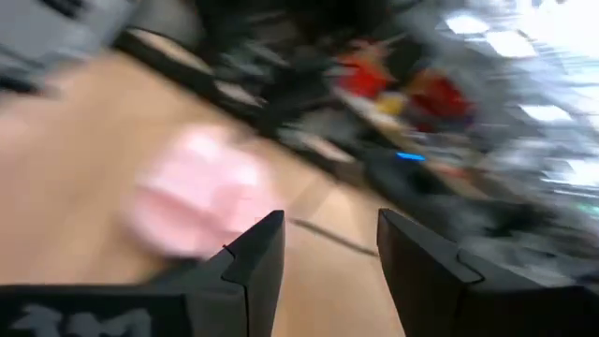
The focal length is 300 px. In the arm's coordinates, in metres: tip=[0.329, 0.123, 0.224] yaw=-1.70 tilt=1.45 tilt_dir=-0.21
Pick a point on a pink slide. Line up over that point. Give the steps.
Pink slide: pixel (204, 195)
Spot straight below the gripper: below the image
Error right in the image ≈ -0.025 m
Error up in the image ≈ 0.233 m
Image right, in the arm's axes = (cos(yaw), sin(yaw)) = (cos(-1.70), sin(-1.70)) = (-0.129, -0.992)
Image up, in the arm's axes = (-sin(yaw), cos(yaw)) = (0.992, -0.129)
Move = error right × image right + error up × image up = -0.025 × (-0.129, -0.992) + 0.233 × (0.992, -0.129) = (0.234, -0.005) m
New position = tip + move = (0.329, 0.123) + (0.234, -0.005) = (0.563, 0.118) m
Length of the move = √(0.234² + (-0.005)²) = 0.234 m
Lined up before moving (within 0.02 m)? 0.234 ≥ 0.02, so no
